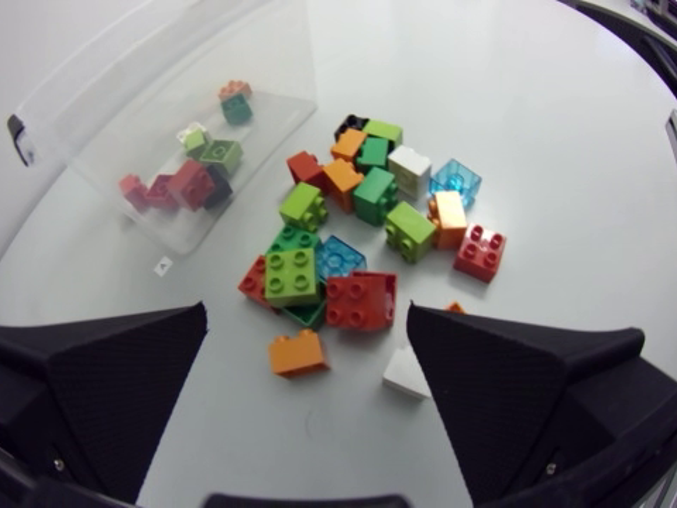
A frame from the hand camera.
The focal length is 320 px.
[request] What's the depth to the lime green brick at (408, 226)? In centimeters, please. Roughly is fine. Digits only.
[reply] 21
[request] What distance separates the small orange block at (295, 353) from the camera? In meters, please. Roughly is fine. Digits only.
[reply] 0.18
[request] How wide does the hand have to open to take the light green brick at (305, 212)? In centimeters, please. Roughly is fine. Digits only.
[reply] 4
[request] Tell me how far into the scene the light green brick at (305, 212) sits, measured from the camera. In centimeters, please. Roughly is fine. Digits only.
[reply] 24
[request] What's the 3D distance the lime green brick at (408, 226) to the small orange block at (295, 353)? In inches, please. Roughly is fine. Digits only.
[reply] 4
